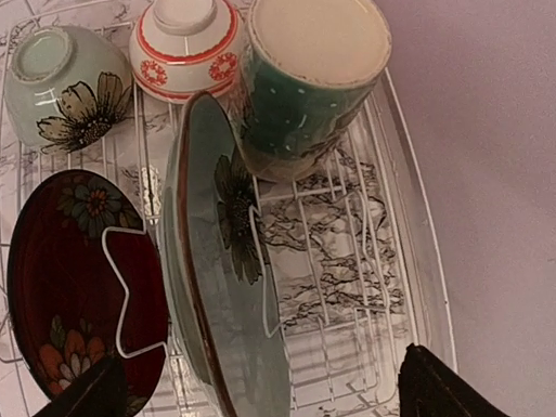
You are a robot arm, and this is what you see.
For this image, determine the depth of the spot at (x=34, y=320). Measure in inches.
5.7 inches.
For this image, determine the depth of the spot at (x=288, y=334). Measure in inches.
12.0 inches.
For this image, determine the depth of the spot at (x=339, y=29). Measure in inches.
6.6 inches.
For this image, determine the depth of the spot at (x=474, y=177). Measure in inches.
10.4 inches.
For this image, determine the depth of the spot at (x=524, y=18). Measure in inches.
7.1 inches.
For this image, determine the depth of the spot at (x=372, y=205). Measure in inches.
13.3 inches.
